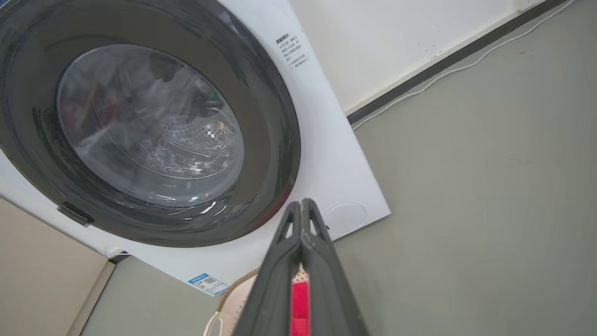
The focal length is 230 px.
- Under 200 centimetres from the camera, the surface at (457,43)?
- Yes.
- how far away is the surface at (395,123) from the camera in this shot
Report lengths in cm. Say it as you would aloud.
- Ninety-two centimetres.
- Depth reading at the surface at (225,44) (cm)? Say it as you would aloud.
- Thirty-one centimetres.
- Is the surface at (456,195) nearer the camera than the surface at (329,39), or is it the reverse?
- The surface at (456,195).
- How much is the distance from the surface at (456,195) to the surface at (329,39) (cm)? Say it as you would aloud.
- Seventy-four centimetres.
